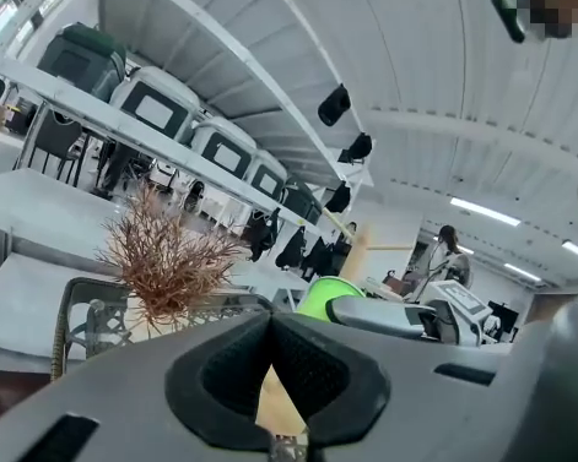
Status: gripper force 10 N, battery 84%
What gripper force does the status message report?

10 N

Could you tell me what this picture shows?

A wide-angle view past a dark gripper shows a bright indoor workspace with a reddish-brown dried plant, a lime-green round object, a row of bins on a shelf and a person in the background.

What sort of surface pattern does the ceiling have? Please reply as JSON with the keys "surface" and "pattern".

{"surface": "ceiling", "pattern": "long parallel lines or ridges"}

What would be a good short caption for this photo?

A gripper's view of a busy, brightly lit workspace.

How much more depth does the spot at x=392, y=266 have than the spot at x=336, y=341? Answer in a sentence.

The gap is 402.9 cm.

